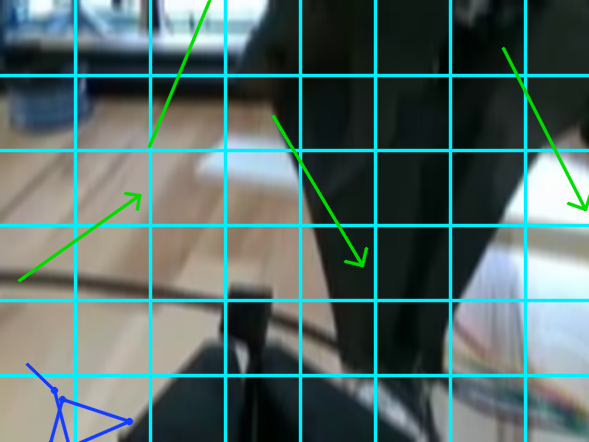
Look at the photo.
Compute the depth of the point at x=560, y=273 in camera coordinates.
about 40.7 cm
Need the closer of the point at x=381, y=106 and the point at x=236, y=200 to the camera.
the point at x=381, y=106
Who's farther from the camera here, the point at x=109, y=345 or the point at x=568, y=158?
the point at x=568, y=158
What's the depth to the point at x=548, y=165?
about 50.3 cm
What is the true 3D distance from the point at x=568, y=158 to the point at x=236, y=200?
about 20.3 cm
